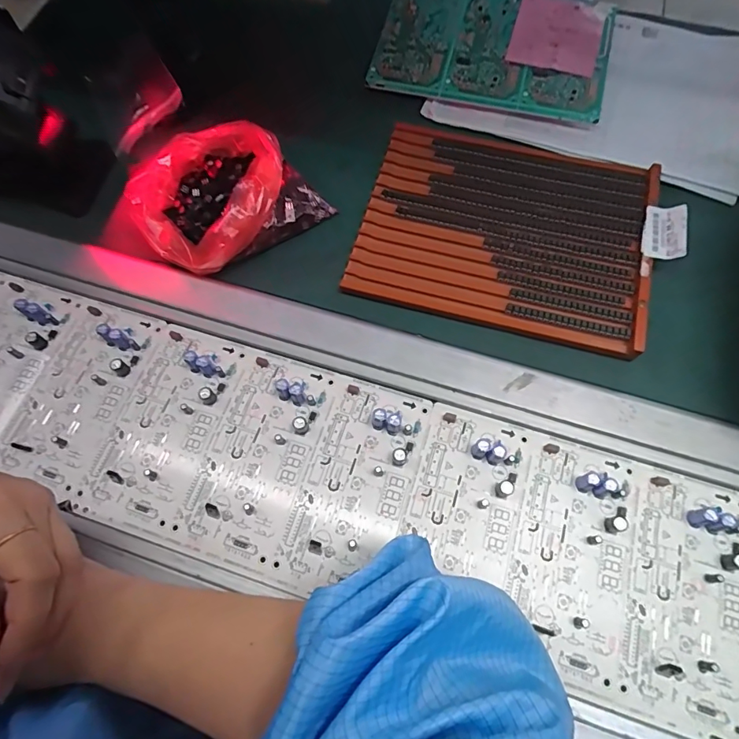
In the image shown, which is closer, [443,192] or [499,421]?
[499,421]

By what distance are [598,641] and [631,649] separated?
21 millimetres

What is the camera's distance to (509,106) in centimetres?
43.7

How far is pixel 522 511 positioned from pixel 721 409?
0.555ft

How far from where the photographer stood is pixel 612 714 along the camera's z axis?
0.277 m

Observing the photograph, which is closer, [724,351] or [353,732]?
[353,732]

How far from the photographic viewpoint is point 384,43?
0.462m

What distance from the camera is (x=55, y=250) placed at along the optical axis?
39.9cm

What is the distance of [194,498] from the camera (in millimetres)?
331

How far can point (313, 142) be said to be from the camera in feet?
1.437

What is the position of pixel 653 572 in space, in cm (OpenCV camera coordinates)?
(18.9, 13.5, 31.0)

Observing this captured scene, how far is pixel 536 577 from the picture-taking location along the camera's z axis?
0.310m

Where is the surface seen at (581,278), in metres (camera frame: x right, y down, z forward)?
(0.171, -0.073, 0.374)

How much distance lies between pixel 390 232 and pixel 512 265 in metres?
0.106

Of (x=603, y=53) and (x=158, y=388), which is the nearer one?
(x=158, y=388)

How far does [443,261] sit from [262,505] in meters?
0.239

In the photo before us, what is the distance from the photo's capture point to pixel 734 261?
1.251ft

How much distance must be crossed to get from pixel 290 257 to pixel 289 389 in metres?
0.129

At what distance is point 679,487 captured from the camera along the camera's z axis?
1.081ft

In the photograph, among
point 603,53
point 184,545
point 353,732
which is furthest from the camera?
point 603,53

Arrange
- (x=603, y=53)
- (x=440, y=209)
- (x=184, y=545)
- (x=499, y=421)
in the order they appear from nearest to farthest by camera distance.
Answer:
1. (x=184, y=545)
2. (x=499, y=421)
3. (x=440, y=209)
4. (x=603, y=53)

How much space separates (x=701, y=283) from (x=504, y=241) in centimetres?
15.9

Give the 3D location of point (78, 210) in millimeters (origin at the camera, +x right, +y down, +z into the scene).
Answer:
(-262, -143, 419)
